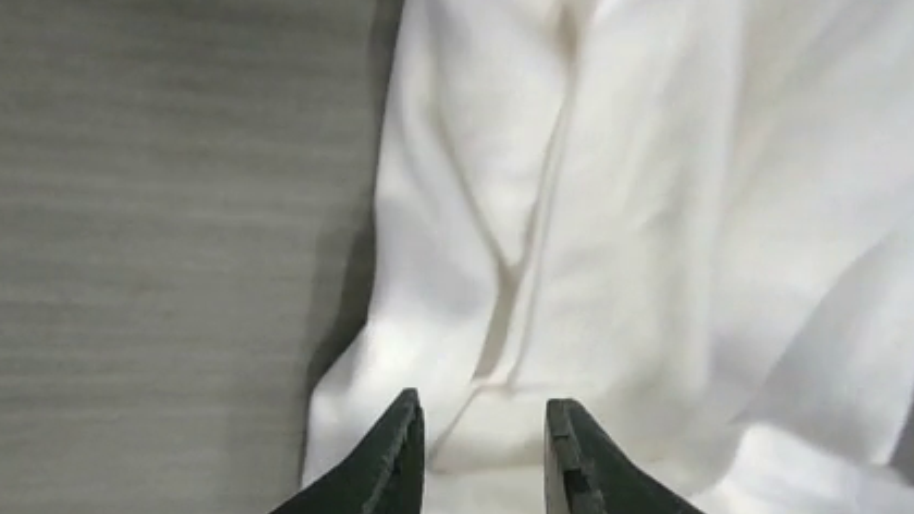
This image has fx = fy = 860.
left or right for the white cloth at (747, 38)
Right
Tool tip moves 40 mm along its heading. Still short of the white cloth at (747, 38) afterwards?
Yes
